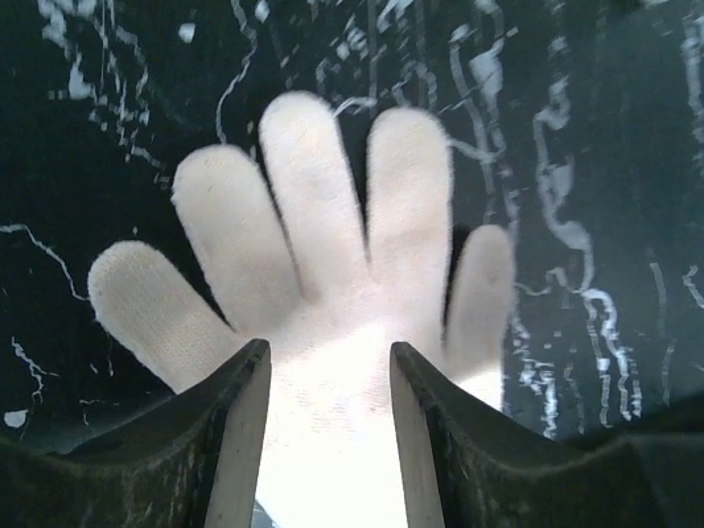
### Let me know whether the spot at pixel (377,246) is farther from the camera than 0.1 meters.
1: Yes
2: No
1: Yes

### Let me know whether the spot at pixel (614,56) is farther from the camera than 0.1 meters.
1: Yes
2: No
1: Yes

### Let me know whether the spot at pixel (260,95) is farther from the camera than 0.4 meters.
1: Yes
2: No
2: No

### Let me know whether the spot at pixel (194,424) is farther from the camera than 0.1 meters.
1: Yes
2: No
2: No

